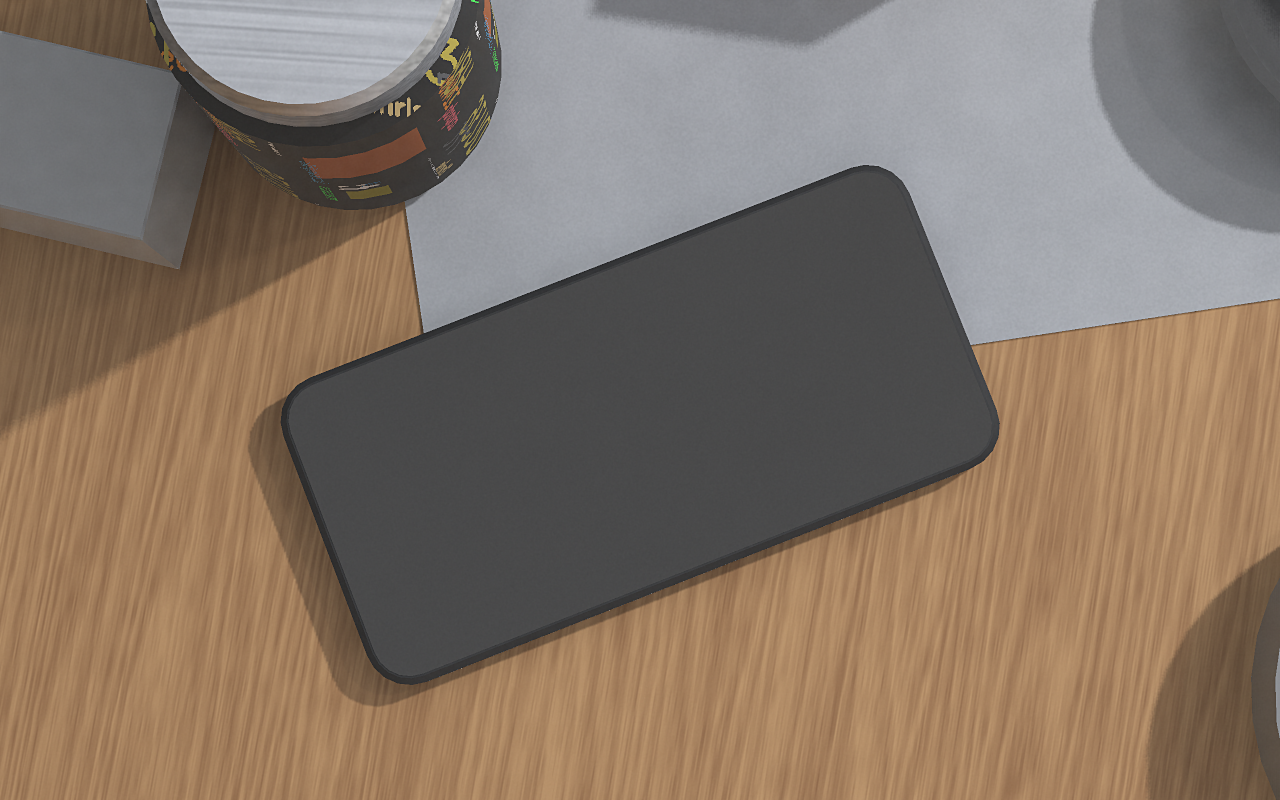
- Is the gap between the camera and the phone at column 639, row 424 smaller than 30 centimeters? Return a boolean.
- False
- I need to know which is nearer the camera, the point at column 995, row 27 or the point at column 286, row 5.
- The point at column 286, row 5.
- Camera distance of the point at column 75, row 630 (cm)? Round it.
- About 63 centimeters.
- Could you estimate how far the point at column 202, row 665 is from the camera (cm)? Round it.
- About 63 centimeters.
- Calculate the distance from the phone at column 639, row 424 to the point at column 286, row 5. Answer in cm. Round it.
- About 14 centimeters.
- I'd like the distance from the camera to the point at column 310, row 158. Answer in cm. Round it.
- About 56 centimeters.
